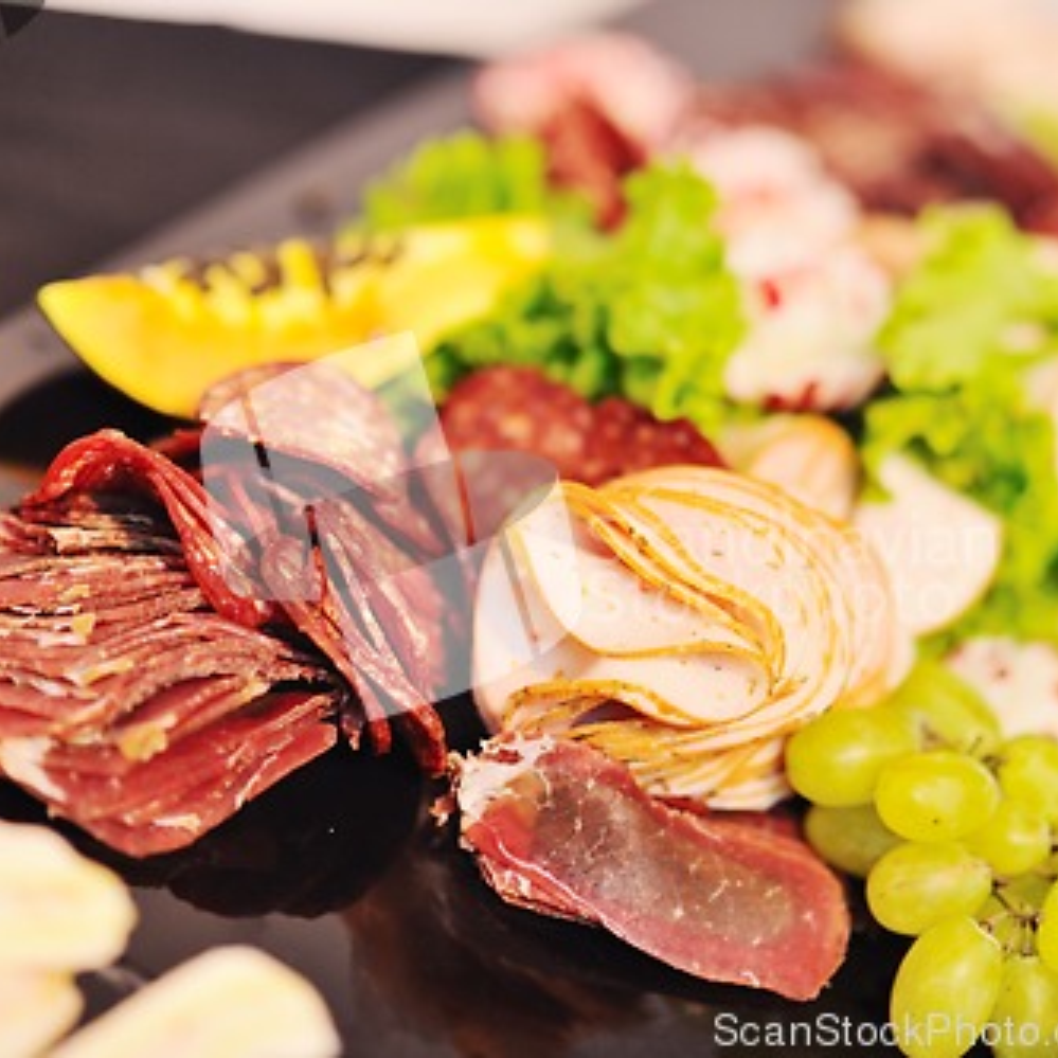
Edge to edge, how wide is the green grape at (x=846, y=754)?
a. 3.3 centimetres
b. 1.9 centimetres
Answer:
b
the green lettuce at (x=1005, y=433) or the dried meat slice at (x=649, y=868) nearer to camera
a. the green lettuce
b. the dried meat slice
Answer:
b
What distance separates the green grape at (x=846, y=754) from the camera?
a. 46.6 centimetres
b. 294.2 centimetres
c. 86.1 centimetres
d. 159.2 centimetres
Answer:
a
